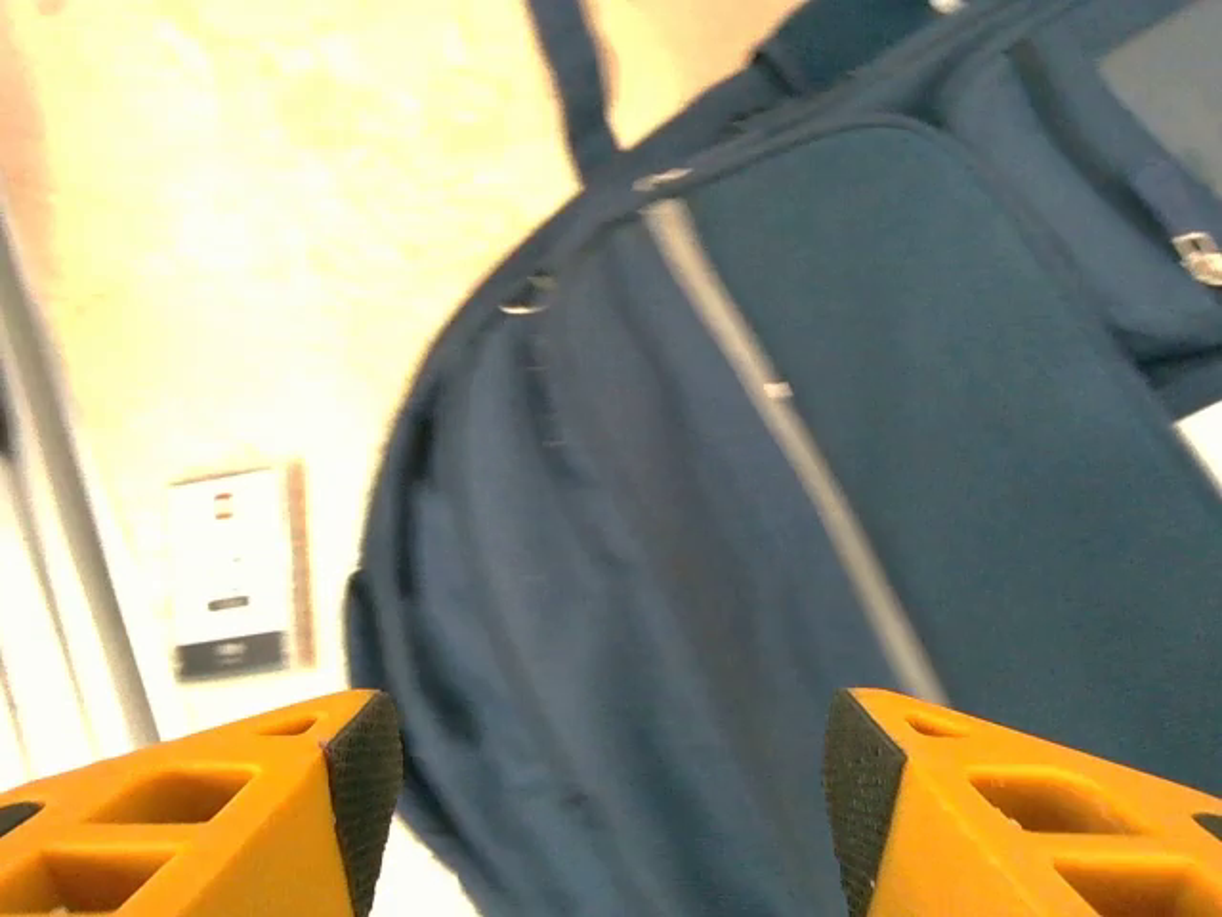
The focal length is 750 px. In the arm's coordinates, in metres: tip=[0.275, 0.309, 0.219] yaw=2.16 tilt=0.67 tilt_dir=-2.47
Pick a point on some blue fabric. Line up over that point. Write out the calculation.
Blue fabric: at (764, 574)
Spot straight below the gripper: (638, 666)
Gap right in the picture ≈ 0.032 m
Gap up in the picture ≈ 0.023 m
Picture right, in the arm's axes = (cos(yaw), sin(yaw)) = (cos(2.16), sin(2.16)) = (-0.556, 0.831)
Picture up, in the arm's axes = (-sin(yaw), cos(yaw)) = (-0.831, -0.556)
Move = gap right × picture right + gap up × picture up = 0.032 × (-0.556, 0.831) + 0.023 × (-0.831, -0.556) = (-0.037, 0.014) m
New position = tip + move = (0.275, 0.309) + (-0.037, 0.014) = (0.238, 0.323) m
Distance to move = √((-0.037)² + 0.014²) = 0.040 m
Lined up to begin with (within 0.02 m)? 0.040 ≥ 0.02, so no
